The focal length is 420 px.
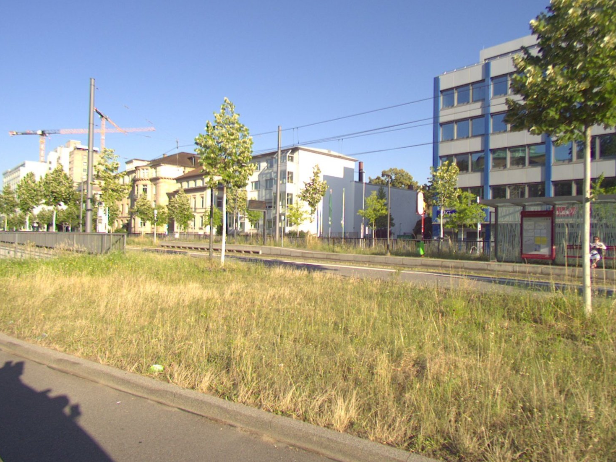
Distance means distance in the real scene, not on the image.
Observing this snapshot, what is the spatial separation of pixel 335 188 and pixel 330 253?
121 feet

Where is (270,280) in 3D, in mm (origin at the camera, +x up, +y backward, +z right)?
(-1270, -10951, -986)

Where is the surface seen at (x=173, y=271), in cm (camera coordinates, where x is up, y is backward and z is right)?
(-118, -1245, -403)

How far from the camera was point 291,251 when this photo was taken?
26.9 metres

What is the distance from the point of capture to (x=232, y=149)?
13004mm

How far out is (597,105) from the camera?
241 inches

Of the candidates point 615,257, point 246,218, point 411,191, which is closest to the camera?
point 615,257

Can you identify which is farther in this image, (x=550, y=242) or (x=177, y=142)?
(x=177, y=142)

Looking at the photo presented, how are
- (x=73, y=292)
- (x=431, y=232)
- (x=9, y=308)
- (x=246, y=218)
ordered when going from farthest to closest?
(x=246, y=218) → (x=431, y=232) → (x=73, y=292) → (x=9, y=308)

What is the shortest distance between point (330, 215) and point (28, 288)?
49885mm

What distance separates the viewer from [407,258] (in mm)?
23589

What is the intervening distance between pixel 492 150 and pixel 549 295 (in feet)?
117

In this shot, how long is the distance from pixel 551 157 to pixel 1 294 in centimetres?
3900

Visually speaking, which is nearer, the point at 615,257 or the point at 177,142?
the point at 615,257

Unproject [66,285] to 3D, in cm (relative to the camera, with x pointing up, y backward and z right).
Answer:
(-127, -996, -586)

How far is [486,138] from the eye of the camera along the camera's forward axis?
39688 mm

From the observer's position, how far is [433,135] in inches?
1713

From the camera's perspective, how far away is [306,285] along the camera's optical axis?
9.92 metres

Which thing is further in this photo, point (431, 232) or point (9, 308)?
point (431, 232)

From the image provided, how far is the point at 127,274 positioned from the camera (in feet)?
37.5

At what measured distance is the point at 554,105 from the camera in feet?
19.9

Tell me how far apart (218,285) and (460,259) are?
15.5 m

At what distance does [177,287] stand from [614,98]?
9378mm
